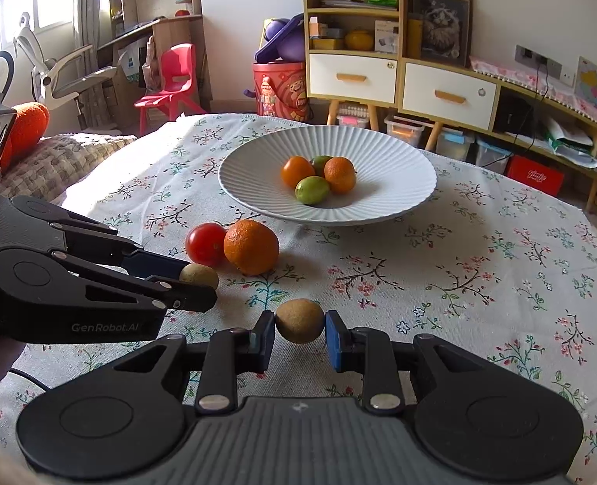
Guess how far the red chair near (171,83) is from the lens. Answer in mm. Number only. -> 1321
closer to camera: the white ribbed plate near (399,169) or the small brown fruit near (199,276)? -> small brown fruit
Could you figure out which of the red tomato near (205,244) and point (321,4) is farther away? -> point (321,4)
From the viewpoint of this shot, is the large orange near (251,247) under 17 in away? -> Yep
